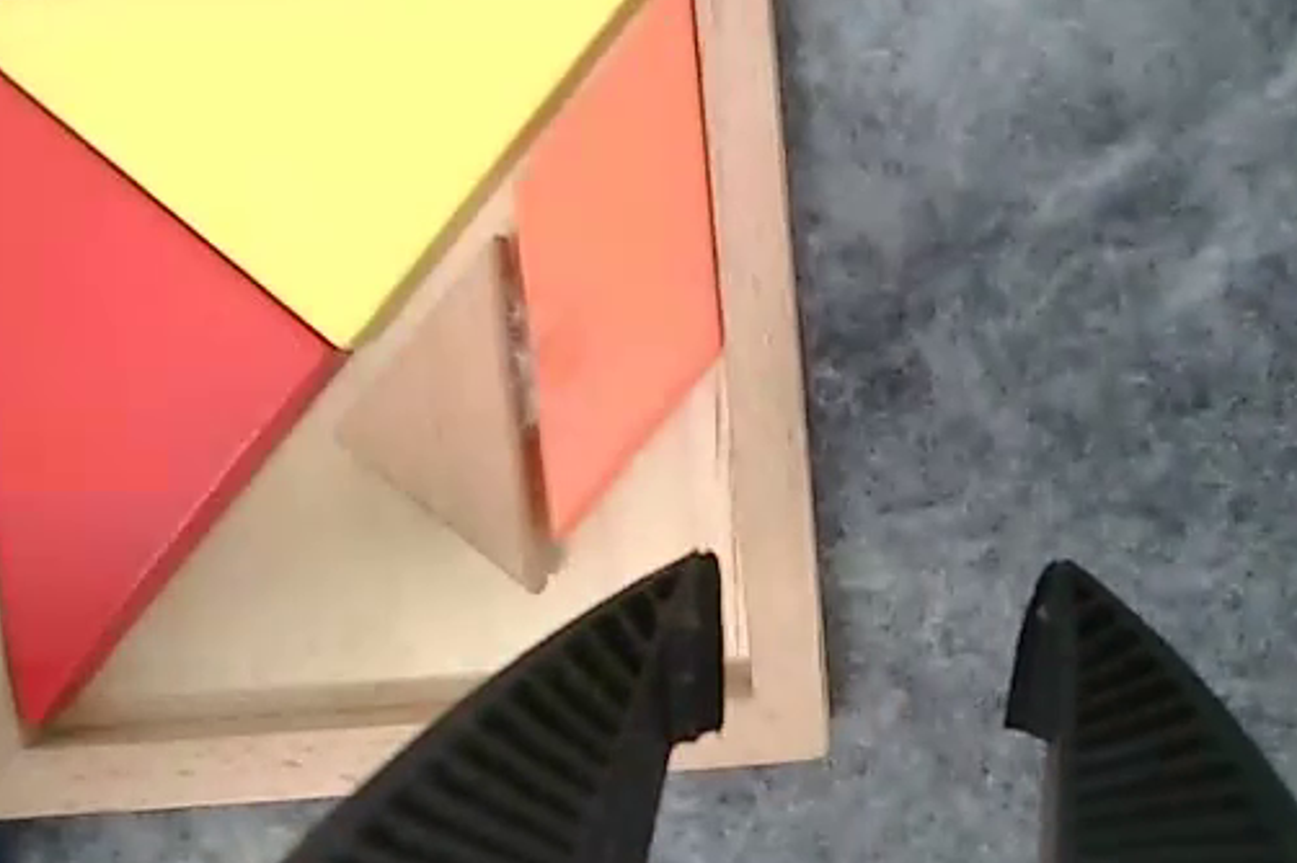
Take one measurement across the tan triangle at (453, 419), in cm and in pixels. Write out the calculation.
Physical span ≈ 2.8 cm
Opposite edges: (339, 435), (536, 409)
Apparent span = √((536 − 339)² + (435 − 409)²) = 199 px
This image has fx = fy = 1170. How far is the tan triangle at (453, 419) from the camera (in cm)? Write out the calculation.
Distance from the camera = focal length × physical span / apparent span = 1170 × 2.8 / 199 = 16.5 cm
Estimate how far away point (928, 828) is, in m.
0.175
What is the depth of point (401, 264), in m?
0.161
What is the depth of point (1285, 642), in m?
0.171
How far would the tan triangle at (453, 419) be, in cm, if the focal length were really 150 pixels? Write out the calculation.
Distance from the camera = focal length × physical span / apparent span = 150 × 2.8 / 199 = 2.1 cm
